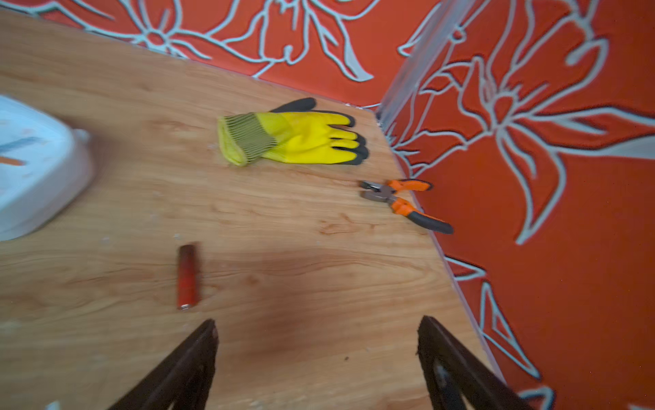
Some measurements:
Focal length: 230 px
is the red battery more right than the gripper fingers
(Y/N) N.
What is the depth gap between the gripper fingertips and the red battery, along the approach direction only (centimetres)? 9.2 centimetres.
